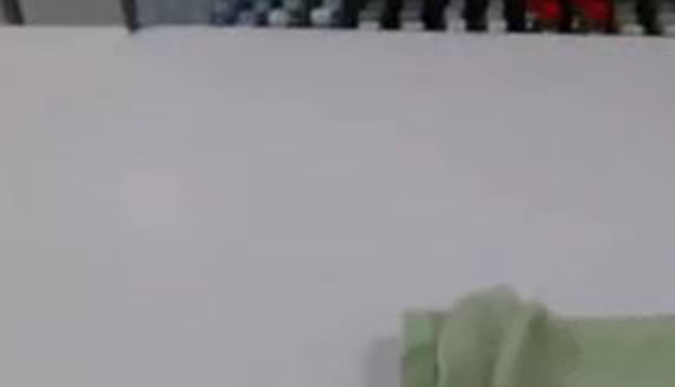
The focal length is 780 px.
The spot at column 357, row 315 is it farther from camera than the spot at column 534, row 182? Write 1 for yes and 0 for no.
=> 0
The spot at column 215, row 171 is it farther from camera than the spot at column 461, row 298? Write 1 for yes and 0 for no.
=> 1
The spot at column 659, row 185 is it farther from camera than the spot at column 319, row 128? Write 1 for yes and 0 for no.
=> 0
Guess how far the spot at column 156, row 204 is from the lens. (in cm)
=> About 40cm.
Please determine how far apart the spot at column 461, row 298 and the spot at column 215, row 171 are. (in cm)
=> About 17cm.
